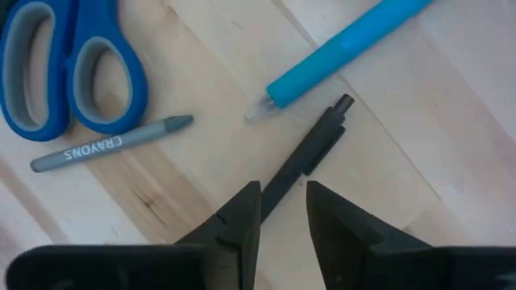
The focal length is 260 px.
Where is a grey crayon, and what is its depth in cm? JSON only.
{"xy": [113, 145], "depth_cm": 13.2}
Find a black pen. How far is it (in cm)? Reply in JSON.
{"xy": [310, 149], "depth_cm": 12.6}
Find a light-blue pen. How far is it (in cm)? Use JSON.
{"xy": [339, 48], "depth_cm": 11.7}
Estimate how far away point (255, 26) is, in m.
0.13
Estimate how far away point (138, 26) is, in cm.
13.3
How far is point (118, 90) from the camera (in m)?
0.14
